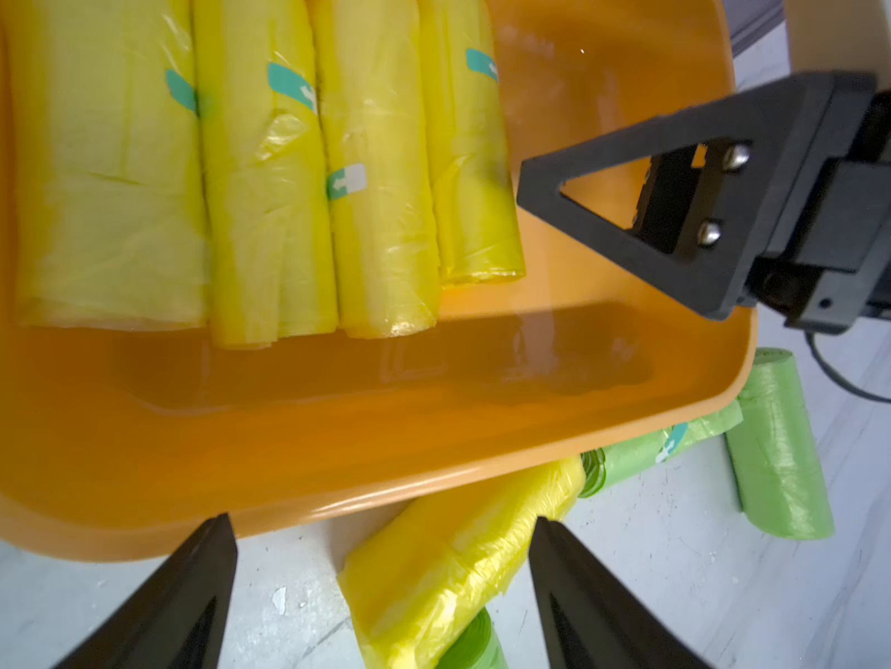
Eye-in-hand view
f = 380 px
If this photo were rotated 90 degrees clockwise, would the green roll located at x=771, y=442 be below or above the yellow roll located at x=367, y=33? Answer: below
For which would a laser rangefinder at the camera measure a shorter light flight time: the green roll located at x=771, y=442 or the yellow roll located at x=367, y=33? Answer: the yellow roll
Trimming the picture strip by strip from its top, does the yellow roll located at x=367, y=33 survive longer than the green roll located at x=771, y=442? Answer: no
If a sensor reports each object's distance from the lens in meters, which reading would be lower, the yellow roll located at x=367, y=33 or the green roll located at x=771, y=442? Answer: the yellow roll
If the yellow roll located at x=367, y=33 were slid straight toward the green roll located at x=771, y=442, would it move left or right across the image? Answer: right
